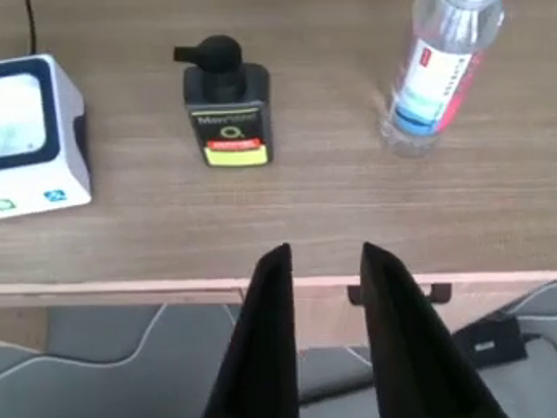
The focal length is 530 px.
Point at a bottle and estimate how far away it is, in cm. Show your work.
Position in the image: (226, 81)
Endpoints: (188, 111), (268, 93)
Size in pixels = sqrt((268 - 188)^2 + (111 - 93)^2) = 82 px
Actual size: about 6.1 cm
Depth = focal length * actual size / size in pixels = 530 * 6.1 / 82 = 39.4 cm
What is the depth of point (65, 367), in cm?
119.4
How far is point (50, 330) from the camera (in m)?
1.215
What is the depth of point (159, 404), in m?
1.179
